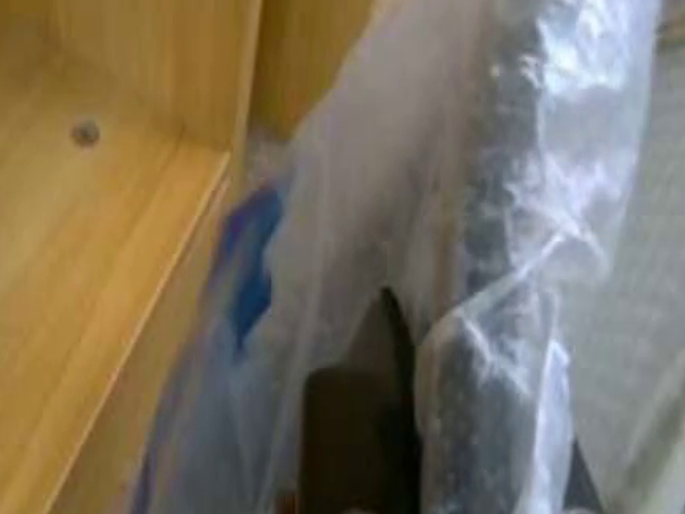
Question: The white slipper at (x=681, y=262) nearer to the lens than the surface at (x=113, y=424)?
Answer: yes

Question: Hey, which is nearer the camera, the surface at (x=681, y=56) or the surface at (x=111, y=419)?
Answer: surface at (x=681, y=56)

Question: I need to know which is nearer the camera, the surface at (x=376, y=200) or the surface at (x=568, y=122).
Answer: surface at (x=568, y=122)

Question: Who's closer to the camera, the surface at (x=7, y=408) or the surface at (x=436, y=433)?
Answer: surface at (x=436, y=433)

